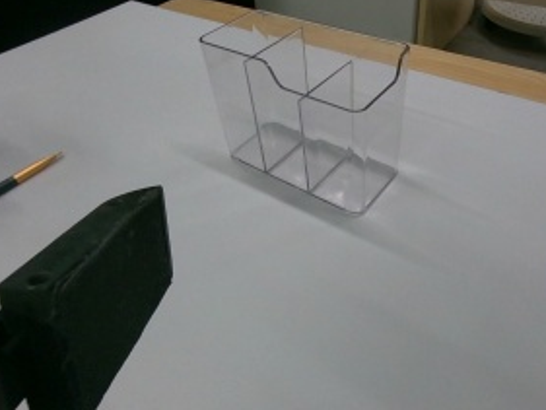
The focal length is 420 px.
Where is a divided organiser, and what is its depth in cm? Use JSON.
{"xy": [306, 76], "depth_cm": 31.8}
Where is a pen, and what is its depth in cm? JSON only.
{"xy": [6, 185], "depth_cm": 32.9}
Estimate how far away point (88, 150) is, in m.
0.363
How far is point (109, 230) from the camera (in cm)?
6.9
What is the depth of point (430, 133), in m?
0.354
